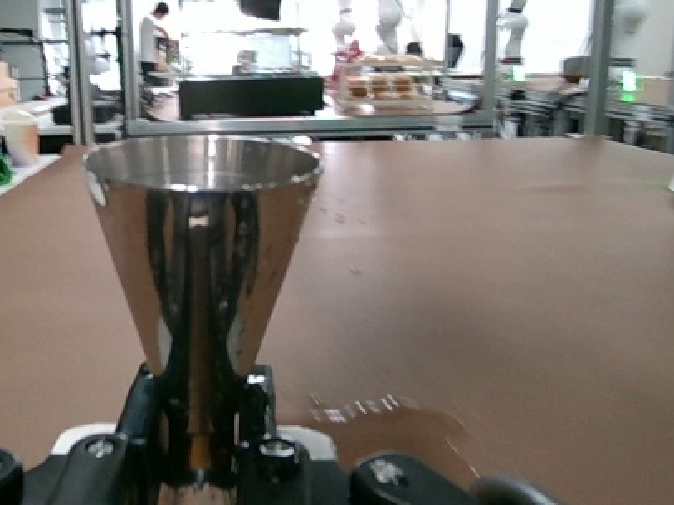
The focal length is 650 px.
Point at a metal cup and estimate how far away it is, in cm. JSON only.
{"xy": [200, 213], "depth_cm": 10.6}
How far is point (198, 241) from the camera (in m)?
0.108
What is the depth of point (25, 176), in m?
1.199
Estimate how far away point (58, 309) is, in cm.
53.1
